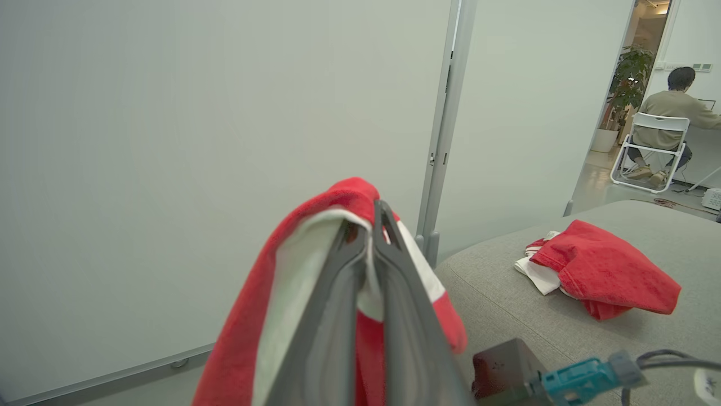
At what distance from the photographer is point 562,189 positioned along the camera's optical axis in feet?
4.105

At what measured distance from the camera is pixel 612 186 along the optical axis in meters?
2.650

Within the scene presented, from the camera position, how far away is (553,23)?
846 millimetres

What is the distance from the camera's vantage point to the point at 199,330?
58.9cm

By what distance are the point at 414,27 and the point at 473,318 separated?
0.618 meters

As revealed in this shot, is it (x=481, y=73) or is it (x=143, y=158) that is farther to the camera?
(x=481, y=73)

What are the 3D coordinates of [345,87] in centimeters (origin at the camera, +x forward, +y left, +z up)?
(57.9, 3.4, 22.4)

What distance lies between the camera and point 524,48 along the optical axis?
0.816 metres

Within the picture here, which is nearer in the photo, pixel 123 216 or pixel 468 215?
pixel 123 216

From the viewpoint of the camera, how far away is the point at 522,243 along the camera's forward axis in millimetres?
603

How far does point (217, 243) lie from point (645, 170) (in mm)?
3416

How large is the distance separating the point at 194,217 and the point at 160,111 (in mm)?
193

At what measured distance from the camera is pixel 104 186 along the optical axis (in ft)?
1.385

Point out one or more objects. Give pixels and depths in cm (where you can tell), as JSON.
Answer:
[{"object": "white chair", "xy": [653, 140], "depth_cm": 219.0}, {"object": "person", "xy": [673, 104]}]

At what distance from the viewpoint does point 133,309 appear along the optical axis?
19.84 inches

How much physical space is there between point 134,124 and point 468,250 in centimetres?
66.1

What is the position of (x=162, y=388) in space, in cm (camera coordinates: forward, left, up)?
(57.4, 43.9, -43.1)

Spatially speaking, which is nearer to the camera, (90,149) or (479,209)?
(90,149)
